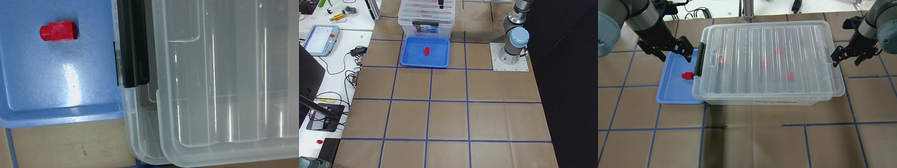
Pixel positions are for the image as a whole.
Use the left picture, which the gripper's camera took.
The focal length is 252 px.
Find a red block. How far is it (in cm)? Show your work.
Pixel: (59, 31)
Opposite edges: (40, 32), (76, 29)
Size in pixels = sqrt((76 - 40)^2 + (32 - 29)^2) = 36 px
Physical size ≈ 6.1 cm
Depth = focal length * physical size / size in pixels = 252 * 6.1 / 36 = 42.7 cm
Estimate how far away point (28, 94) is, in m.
0.471
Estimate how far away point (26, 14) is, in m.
0.448
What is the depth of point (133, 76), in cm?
29.7
